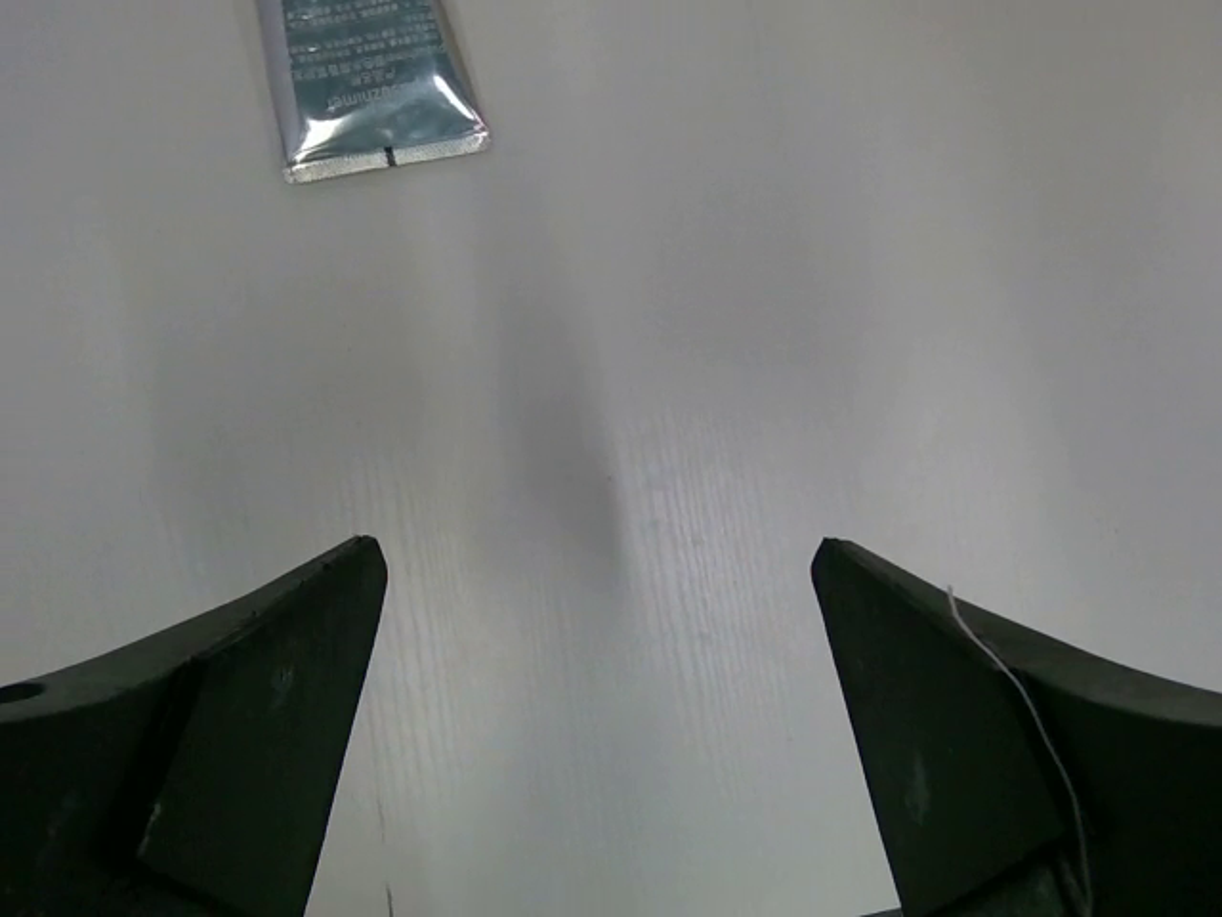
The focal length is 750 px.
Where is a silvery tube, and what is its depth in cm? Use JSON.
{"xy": [369, 81], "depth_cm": 26.6}
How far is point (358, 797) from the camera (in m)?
0.283
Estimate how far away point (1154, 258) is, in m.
0.307
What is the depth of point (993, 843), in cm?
8.5
